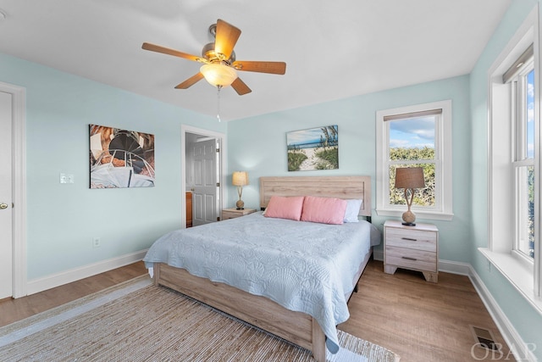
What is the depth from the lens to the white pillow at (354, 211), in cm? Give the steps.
Edges: (354, 199), (351, 222)
Physical span across the view ≈ 32.2 cm
Span in pixels = √((354 − 351)² + (222 − 199)²) = 23 px
Focal length ≈ 220 px
Depth = focal length × physical span ÷ span in pixels = 220 × 32.2 ÷ 23 = 308.0 cm
